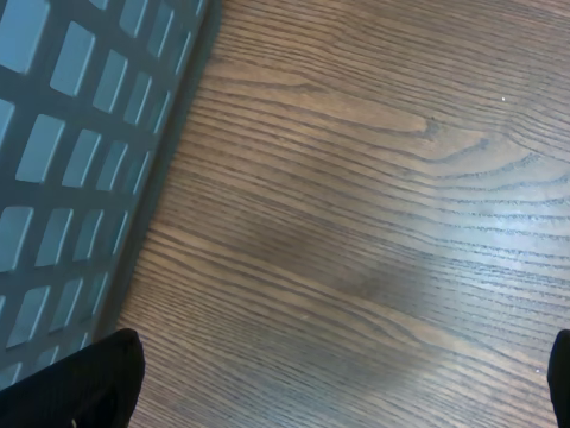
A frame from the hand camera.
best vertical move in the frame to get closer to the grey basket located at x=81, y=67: up
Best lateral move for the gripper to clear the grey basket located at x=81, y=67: right.
